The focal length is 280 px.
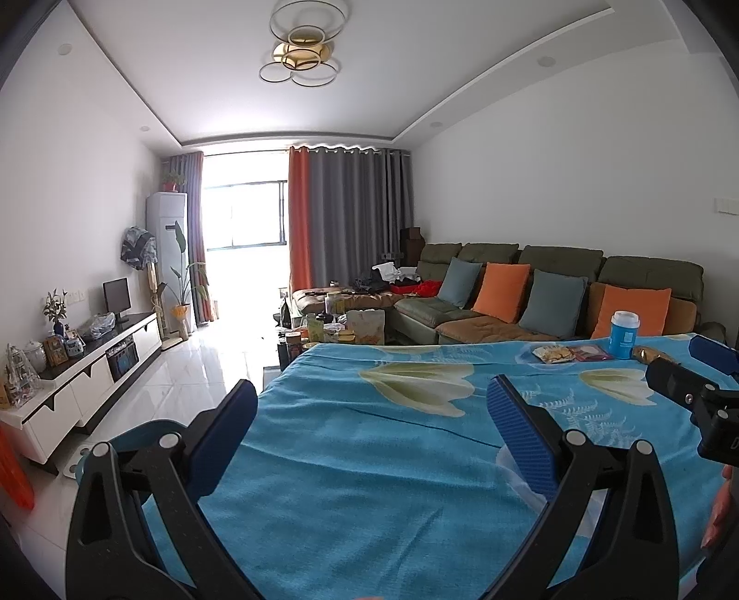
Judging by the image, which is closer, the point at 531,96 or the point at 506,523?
the point at 506,523

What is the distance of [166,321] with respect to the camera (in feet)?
8.36

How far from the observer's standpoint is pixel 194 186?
2.89m

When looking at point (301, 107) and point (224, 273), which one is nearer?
point (301, 107)

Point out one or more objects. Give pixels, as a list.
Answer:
- cup (624,335)

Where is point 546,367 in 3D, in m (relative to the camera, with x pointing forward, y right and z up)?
(0.358, 0.256, -0.101)

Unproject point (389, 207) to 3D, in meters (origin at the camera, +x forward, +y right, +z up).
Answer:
(3.814, 0.224, 1.266)

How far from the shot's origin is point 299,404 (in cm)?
29.7

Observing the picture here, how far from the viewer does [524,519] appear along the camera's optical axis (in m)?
0.13

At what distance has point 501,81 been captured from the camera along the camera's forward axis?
168.5 cm

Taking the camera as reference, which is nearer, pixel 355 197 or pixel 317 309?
pixel 317 309

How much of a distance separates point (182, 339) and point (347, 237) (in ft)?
7.97

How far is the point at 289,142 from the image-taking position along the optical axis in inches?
123.83

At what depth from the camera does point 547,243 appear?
183.2 centimetres

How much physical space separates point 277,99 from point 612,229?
9.680ft

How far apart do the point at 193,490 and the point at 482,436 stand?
0.25 meters

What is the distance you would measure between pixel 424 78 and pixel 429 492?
2737 mm

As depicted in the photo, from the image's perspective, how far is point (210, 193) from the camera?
3.23m
